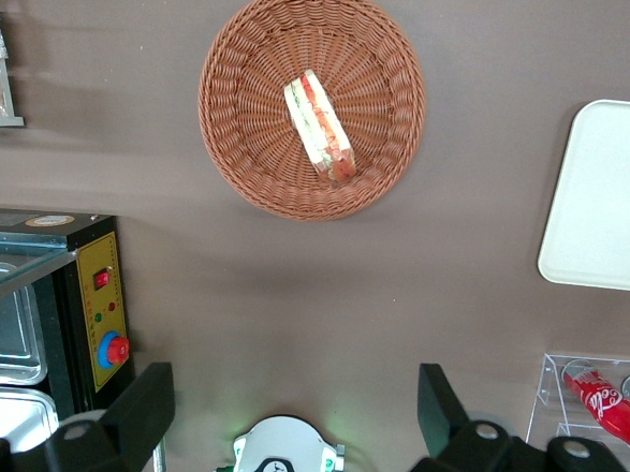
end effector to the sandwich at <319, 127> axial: 35.6 cm
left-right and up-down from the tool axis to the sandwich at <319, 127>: right: 0.1 cm and up: 12.5 cm
